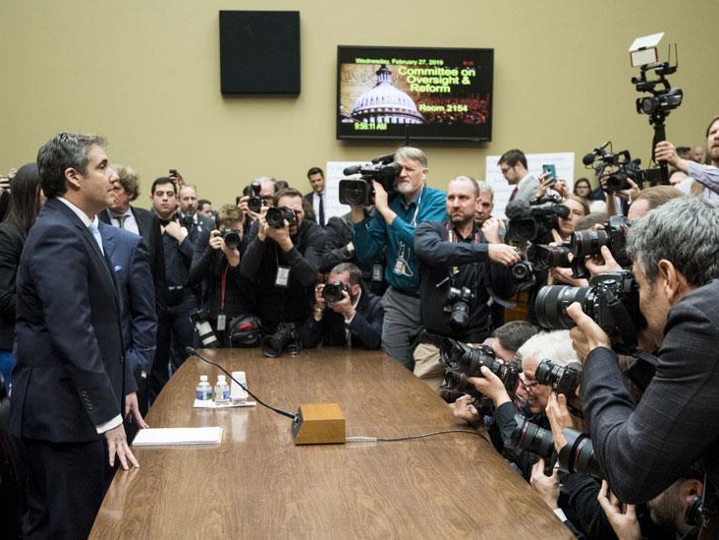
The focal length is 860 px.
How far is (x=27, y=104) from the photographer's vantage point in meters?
8.19

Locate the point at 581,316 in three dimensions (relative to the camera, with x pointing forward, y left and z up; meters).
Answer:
(1.77, -0.46, -0.09)

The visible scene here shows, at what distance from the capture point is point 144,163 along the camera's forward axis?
329 inches

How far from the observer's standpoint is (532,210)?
3184 millimetres

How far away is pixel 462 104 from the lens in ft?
27.9

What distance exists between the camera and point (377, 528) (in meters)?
1.76

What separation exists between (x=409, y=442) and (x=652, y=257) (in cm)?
101

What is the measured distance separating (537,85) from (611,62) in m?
0.79

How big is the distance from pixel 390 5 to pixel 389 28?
0.72 feet

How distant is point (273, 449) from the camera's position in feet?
7.61

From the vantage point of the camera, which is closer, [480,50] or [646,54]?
[646,54]

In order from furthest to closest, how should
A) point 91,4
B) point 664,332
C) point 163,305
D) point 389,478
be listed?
point 91,4 > point 163,305 > point 389,478 > point 664,332

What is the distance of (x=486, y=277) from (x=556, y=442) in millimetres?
1913

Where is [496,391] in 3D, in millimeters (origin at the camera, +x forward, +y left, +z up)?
(2431, -388, -345)

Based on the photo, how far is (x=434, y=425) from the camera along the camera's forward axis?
2567mm

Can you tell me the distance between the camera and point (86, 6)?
8202 millimetres

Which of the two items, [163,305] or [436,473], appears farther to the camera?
[163,305]

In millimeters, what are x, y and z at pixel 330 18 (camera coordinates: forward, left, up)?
(8429, 285, 2470)

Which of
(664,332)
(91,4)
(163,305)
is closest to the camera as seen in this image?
(664,332)

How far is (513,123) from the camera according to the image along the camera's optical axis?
8.66 m

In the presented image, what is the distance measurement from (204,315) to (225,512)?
90.6 inches

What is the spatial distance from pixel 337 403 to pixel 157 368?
209 centimetres

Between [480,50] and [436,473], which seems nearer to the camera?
[436,473]
